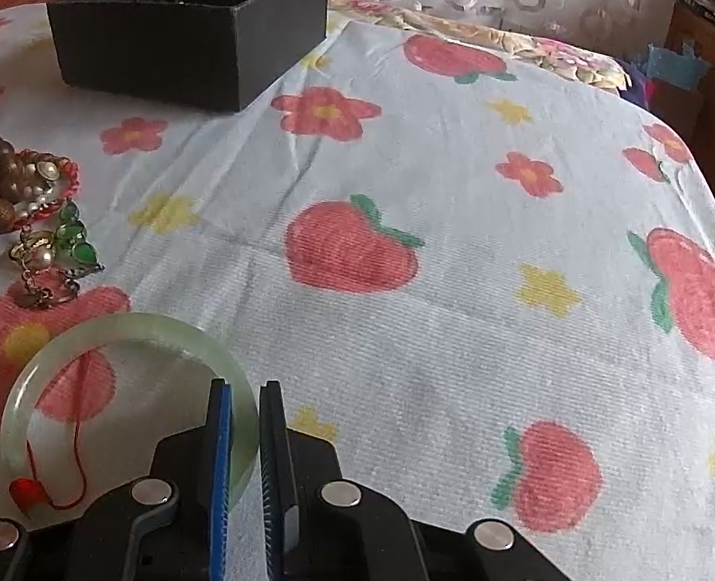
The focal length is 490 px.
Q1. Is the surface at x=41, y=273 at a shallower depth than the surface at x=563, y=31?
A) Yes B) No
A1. A

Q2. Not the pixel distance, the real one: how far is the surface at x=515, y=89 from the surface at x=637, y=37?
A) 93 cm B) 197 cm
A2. B

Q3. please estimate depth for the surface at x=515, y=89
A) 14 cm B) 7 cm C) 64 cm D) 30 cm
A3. D

